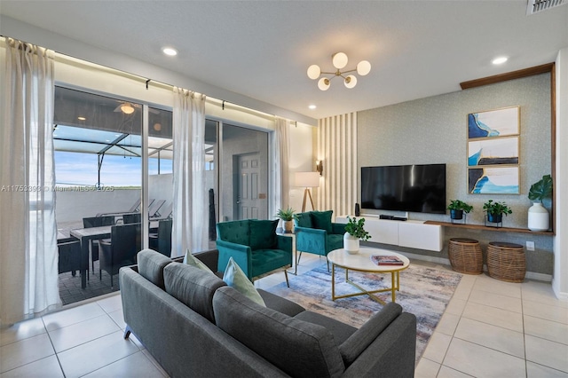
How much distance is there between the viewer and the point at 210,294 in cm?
135

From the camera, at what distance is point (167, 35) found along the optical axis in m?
2.55

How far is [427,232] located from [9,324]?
5125mm

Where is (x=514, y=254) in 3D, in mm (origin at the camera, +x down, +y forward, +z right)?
(862, 3355, 3042)

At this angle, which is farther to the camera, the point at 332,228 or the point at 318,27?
the point at 332,228

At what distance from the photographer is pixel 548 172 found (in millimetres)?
3430

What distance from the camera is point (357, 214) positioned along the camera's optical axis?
16.4ft

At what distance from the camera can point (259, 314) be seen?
1.10 m

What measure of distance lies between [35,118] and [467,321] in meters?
4.63

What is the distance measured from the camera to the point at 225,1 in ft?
6.89

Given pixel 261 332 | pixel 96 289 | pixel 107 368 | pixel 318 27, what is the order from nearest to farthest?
pixel 261 332
pixel 107 368
pixel 318 27
pixel 96 289

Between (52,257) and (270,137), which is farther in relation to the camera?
(270,137)

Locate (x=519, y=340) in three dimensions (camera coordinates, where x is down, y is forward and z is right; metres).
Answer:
(1.28, 2.14, 1.99)

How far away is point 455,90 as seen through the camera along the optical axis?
403 cm

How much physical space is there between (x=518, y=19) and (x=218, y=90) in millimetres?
3529

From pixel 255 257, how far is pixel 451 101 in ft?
13.0

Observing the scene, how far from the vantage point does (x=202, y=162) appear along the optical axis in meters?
3.71

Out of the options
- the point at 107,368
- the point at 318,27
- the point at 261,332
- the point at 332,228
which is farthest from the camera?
the point at 332,228

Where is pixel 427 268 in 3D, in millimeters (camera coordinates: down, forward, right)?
(1249, 3994, 2254)

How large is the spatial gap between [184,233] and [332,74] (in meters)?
2.94

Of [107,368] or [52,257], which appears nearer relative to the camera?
[107,368]

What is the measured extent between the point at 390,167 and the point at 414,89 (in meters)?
1.38

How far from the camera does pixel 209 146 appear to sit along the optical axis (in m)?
4.17
